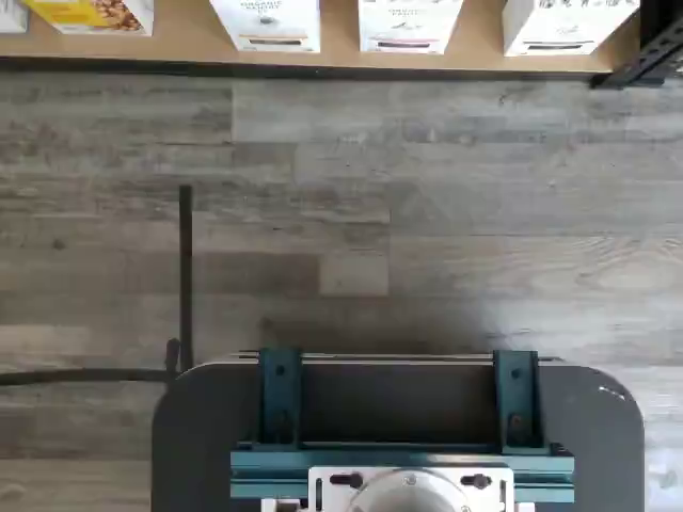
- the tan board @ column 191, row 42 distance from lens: 92.8cm
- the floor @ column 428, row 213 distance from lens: 98.8cm
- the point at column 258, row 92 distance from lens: 100.0cm
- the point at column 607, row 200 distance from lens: 98.3cm
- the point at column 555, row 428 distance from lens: 66.4cm
